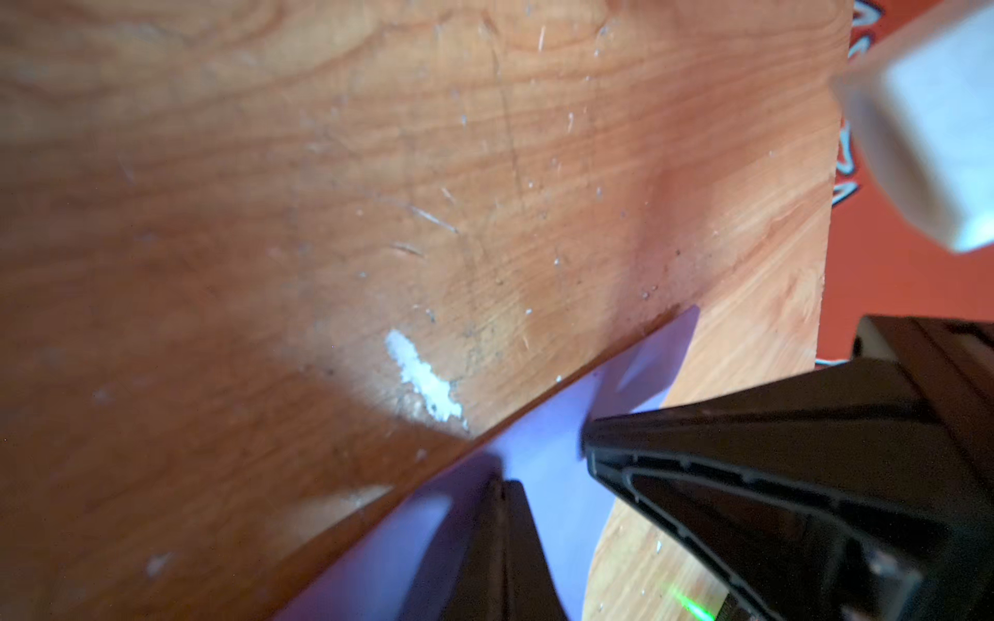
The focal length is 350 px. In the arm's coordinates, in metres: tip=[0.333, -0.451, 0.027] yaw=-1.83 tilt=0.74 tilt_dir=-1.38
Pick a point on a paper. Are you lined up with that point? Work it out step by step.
Paper: pixel (543, 456)
Going straight down, the gripper lands at: (491, 491)
Offset right in the picture ≈ 0.020 m
Offset up in the picture ≈ 0.002 m
Picture right, in the arm's axes = (cos(yaw), sin(yaw)) = (cos(-1.83), sin(-1.83)) = (-0.256, -0.967)
Picture up, in the arm's axes = (-sin(yaw), cos(yaw)) = (0.967, -0.256)
Move = offset right × picture right + offset up × picture up = 0.020 × (-0.256, -0.967) + 0.002 × (0.967, -0.256) = (-0.003, -0.020) m
Target = tip + move = (0.333, -0.451) + (-0.003, -0.020) = (0.330, -0.471) m
Length of the move = √((-0.003)² + (-0.020)²) = 0.02022 m
Lined up (within 0.02 m)? 0.02022 ≥ 0.02, so no
